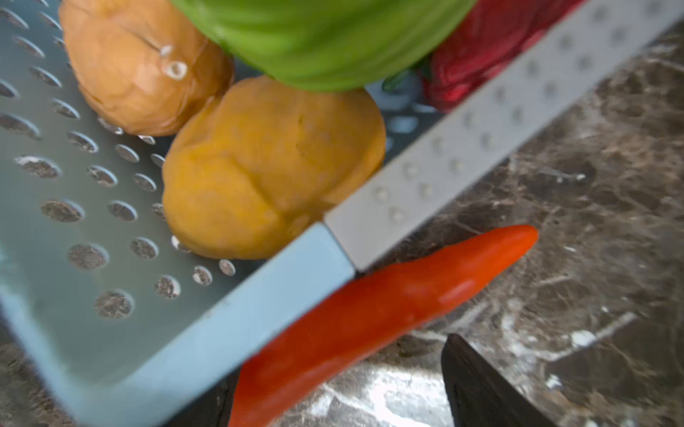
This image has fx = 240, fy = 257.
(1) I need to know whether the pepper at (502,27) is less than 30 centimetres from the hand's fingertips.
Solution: Yes.
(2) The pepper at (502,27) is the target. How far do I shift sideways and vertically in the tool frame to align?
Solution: Right by 4.9 centimetres, up by 10.2 centimetres.
